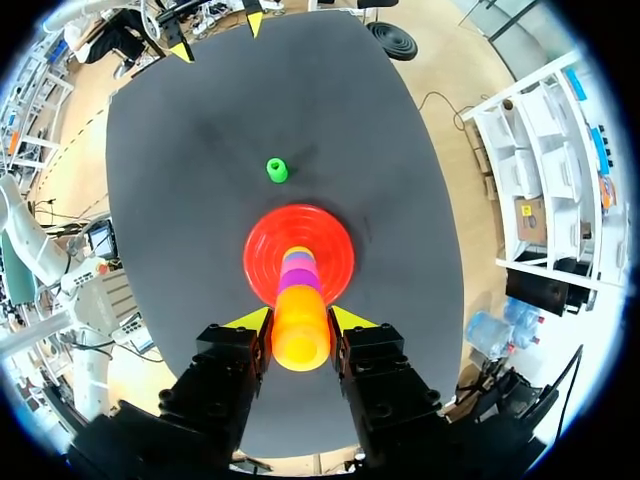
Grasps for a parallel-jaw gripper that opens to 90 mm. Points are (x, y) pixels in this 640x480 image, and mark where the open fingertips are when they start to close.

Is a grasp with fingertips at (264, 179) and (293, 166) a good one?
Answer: Yes

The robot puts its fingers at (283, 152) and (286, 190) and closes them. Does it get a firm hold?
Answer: Yes

